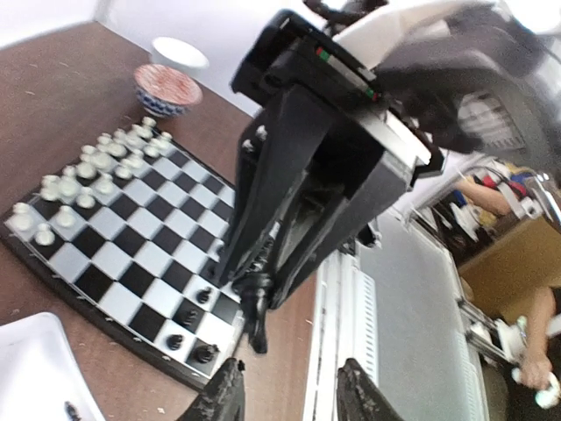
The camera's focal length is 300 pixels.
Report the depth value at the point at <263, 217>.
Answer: I'd estimate 10 cm.
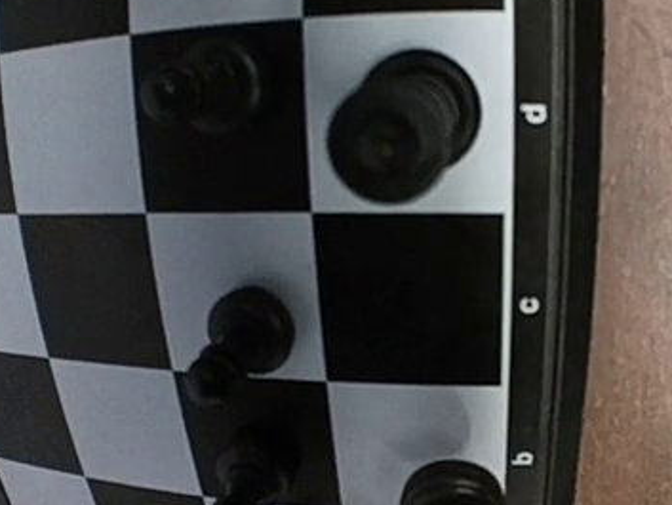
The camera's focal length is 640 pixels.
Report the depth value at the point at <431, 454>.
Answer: I'd estimate 12 cm.
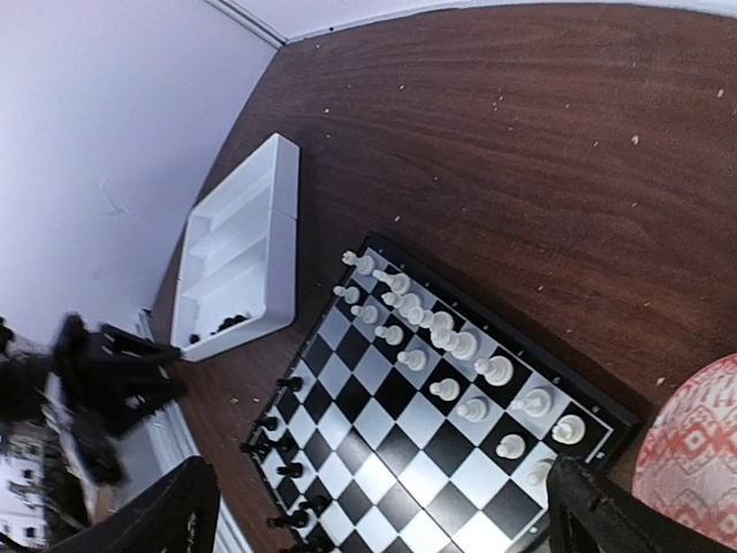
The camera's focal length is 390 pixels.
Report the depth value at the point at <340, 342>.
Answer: I'd estimate 35 cm.
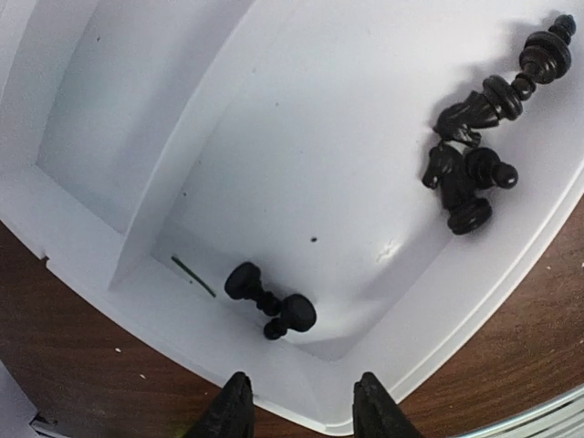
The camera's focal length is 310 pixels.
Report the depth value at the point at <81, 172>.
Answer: I'd estimate 11 cm.
